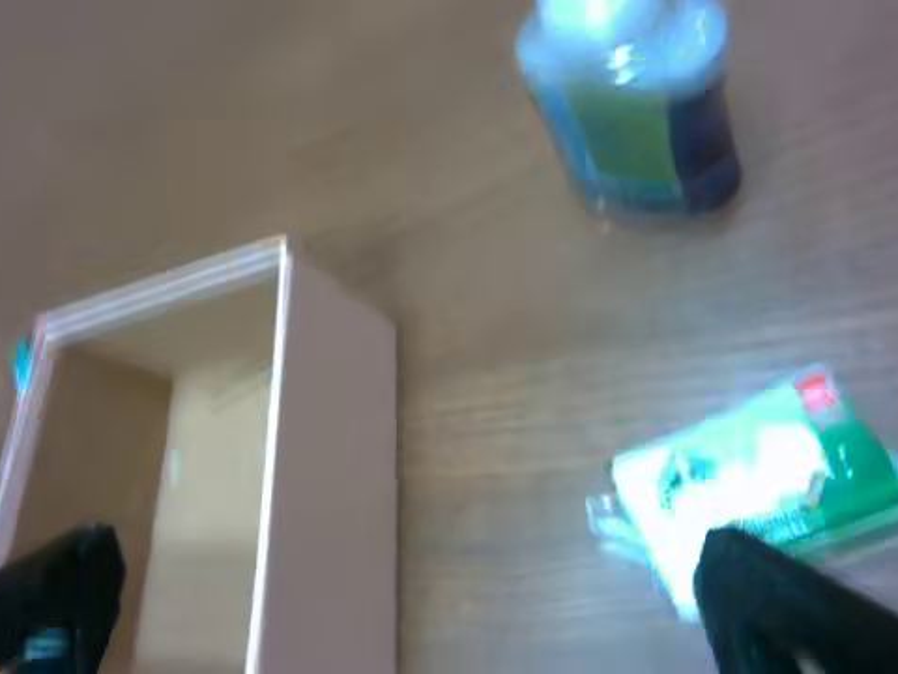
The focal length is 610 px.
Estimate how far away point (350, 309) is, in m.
0.315
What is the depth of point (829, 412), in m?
0.218
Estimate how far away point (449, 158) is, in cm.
38.5
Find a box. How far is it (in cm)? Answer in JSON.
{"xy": [204, 437], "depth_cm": 40.3}
